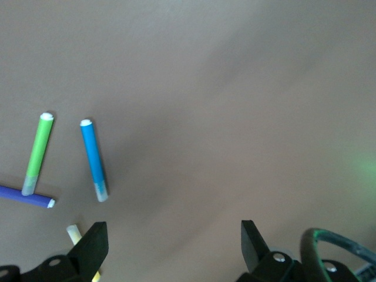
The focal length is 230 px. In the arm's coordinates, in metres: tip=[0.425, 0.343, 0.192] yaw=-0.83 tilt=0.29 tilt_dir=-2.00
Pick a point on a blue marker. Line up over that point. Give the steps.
Blue marker: pixel (94, 158)
Spot straight below the gripper: (165, 132)
Gap right in the image ≈ -0.105 m
Gap up in the image ≈ -0.030 m
Image right, in the arm's axes = (cos(yaw), sin(yaw)) = (cos(-0.83), sin(-0.83)) = (0.675, -0.738)
Image up, in the arm's axes = (-sin(yaw), cos(yaw)) = (0.738, 0.675)
Move = gap right × image right + gap up × image up = -0.105 × (0.675, -0.738) + (-0.030) × (0.738, 0.675) = (-0.093, 0.057) m
Goal = tip + move = (0.425, 0.343) + (-0.093, 0.057) = (0.332, 0.400) m
Distance to move = √((-0.093)² + 0.057²) = 0.109 m
Lined up before moving (within 0.02 m)? 0.109 ≥ 0.02, so no
